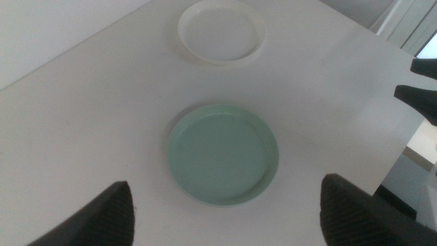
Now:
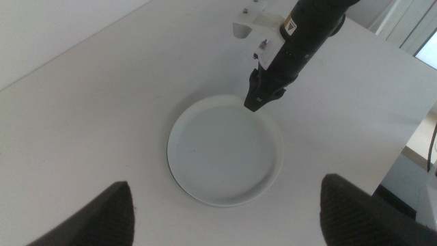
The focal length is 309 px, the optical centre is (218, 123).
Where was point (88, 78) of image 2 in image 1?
[88, 79]
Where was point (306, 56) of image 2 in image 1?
moved
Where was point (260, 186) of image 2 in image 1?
[260, 186]
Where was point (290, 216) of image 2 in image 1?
[290, 217]
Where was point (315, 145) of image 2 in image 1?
[315, 145]
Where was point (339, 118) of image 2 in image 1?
[339, 118]
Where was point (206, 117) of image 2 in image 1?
[206, 118]
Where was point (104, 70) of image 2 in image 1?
[105, 70]
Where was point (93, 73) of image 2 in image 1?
[93, 74]
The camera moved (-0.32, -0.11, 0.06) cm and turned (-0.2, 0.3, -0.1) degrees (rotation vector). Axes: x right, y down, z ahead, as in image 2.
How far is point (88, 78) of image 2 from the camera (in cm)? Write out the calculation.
In image 1: (88, 79)
Lens distortion: small
With the camera's turn undone = (88, 79) rotated by (0.2, -0.3, 0.1) degrees = (86, 78)
Parallax in x = 86 − 88 = -2 px, too small to triangulate
Depth ≈ 62.4 cm
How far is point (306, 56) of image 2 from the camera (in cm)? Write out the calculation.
In image 1: it moved, so can't triangulate
Depth ≈ 39.3 cm
